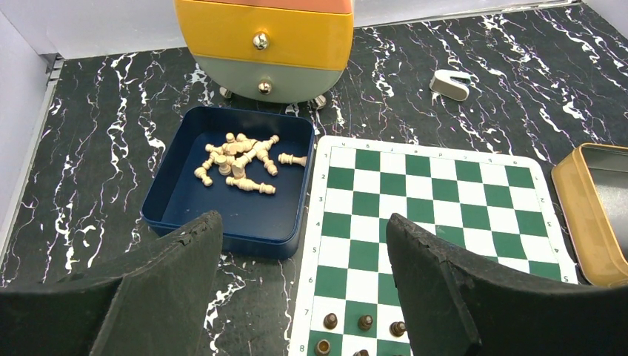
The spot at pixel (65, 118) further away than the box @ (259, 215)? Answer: Yes
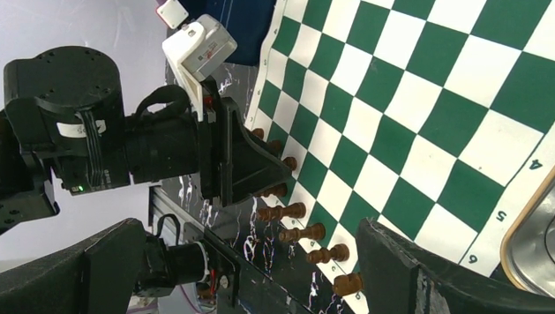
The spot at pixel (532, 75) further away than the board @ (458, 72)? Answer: No
